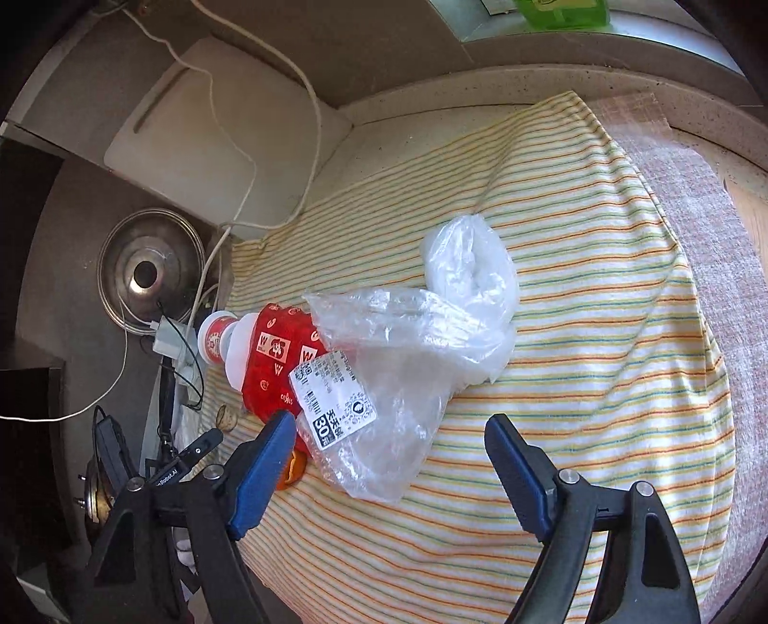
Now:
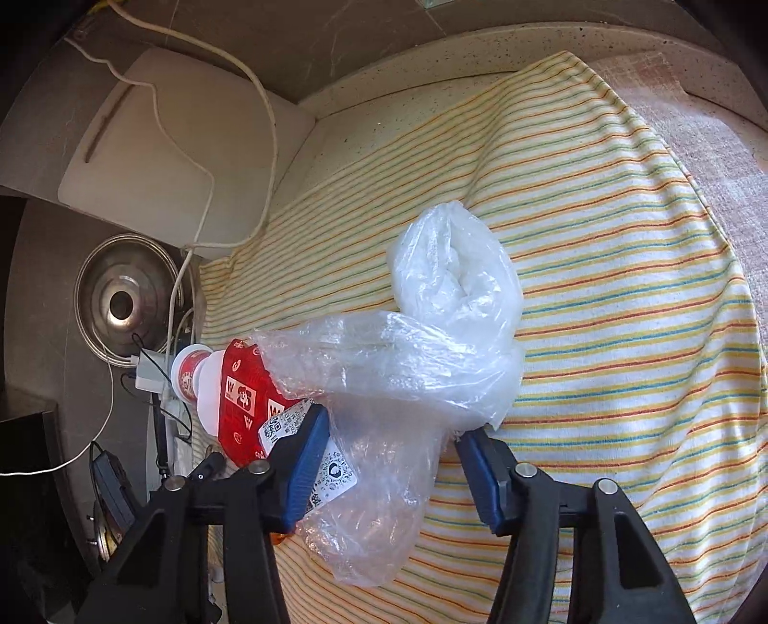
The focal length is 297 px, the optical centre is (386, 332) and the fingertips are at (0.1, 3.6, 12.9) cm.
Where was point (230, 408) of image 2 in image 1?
[260, 359]
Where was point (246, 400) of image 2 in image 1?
[279, 350]
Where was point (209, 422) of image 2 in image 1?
[235, 374]
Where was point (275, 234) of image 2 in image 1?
[309, 222]
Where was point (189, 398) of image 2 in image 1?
[213, 357]
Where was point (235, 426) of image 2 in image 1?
[263, 374]
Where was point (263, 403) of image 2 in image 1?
[296, 351]
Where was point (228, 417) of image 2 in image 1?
[257, 367]
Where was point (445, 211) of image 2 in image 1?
[470, 222]
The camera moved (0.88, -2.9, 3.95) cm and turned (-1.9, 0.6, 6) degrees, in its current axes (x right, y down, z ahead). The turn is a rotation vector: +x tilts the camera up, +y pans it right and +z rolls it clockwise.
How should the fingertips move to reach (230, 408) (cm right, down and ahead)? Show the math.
Same point in image 1: (260, 359)
Lens distortion: too large to triangulate
Depth ≈ 18.7 cm
Right of the camera ≈ -11.2 cm
Down from the camera ≈ 5.5 cm
Offset = (right, down, depth) − fingertips = (-11.2, 5.5, 18.7) − (0.1, 3.6, 12.9) = (-11.3, 1.9, 5.8) cm
Would closing now pinch that exact spot? no
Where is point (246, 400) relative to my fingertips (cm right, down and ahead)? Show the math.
Same point in image 1: (279, 350)
Lens distortion: too large to triangulate
Depth ≈ 17.2 cm
Right of the camera ≈ -9.0 cm
Down from the camera ≈ 4.4 cm
Offset = (right, down, depth) − fingertips = (-9.0, 4.4, 17.2) − (0.1, 3.6, 12.9) = (-9.1, 0.8, 4.3) cm
Would closing now pinch that exact spot? no
